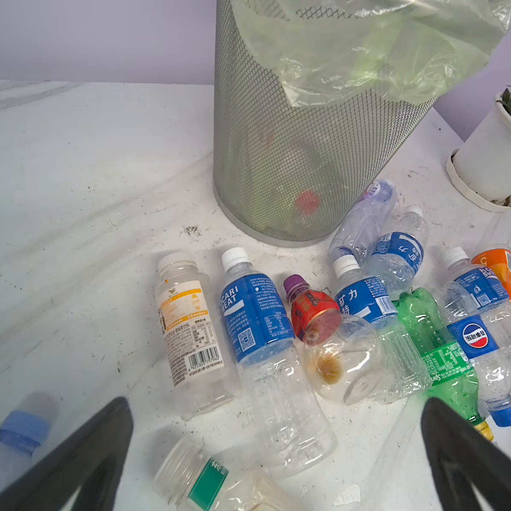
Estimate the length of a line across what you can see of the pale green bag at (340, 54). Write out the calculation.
Actual span: about 17.0 cm
Edges: (248, 54), (491, 54)
Apparent span = 491 - 248 = 243 px
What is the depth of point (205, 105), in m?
0.520
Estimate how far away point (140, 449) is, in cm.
25.5
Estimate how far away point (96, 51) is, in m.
0.467
